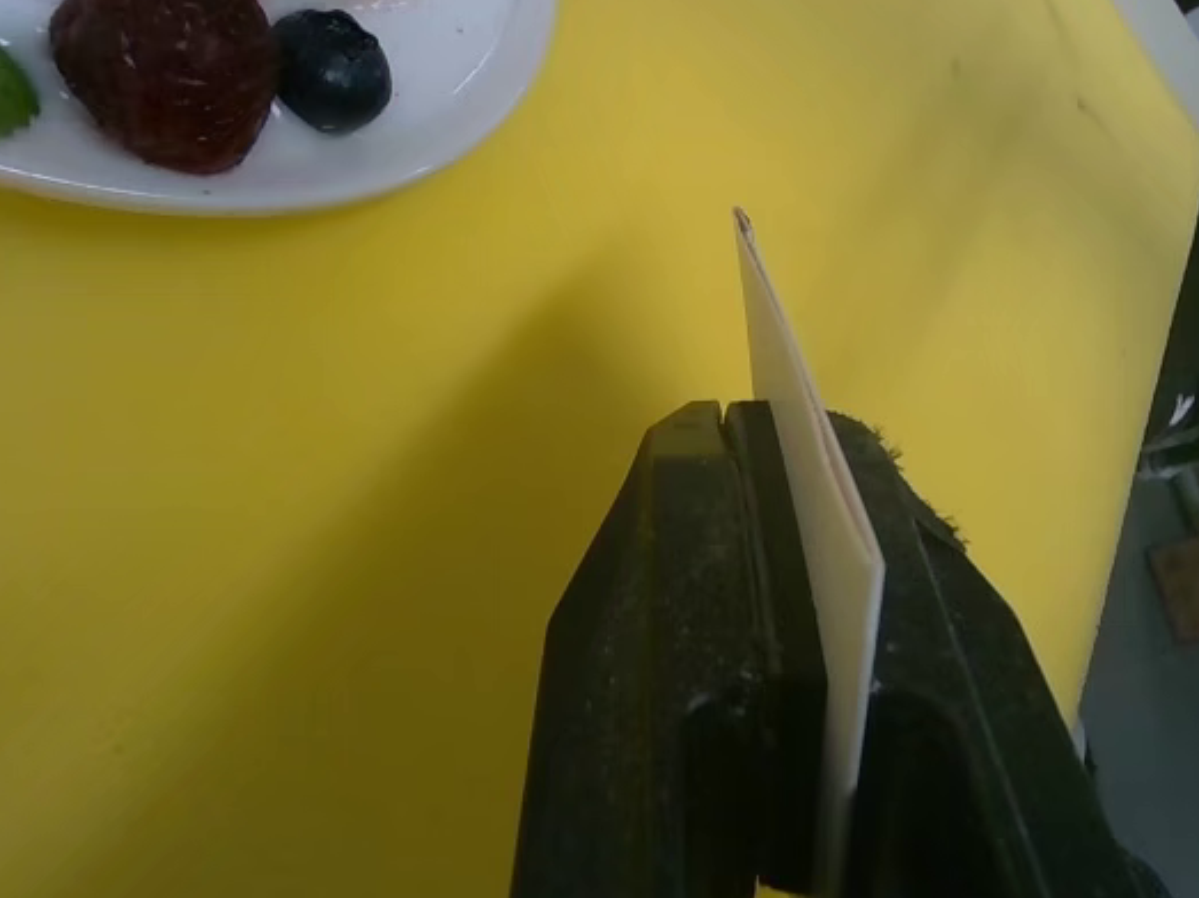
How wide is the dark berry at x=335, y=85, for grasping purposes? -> It's about 1.1 cm across.
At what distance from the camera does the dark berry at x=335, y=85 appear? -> The camera is 9.1 cm from the dark berry at x=335, y=85.
